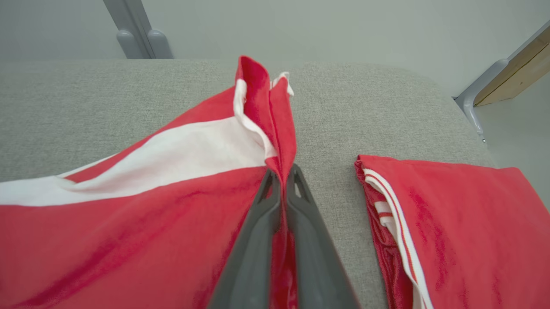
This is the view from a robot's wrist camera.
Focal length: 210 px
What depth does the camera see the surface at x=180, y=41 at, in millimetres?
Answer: 495mm
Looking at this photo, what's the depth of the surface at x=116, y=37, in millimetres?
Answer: 470mm
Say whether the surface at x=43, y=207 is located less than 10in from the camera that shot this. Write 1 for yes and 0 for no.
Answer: 1
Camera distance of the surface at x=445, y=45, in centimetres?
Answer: 55.0cm
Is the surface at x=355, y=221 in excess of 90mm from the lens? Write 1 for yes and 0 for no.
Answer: 1
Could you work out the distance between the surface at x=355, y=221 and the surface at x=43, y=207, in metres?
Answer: 0.217m
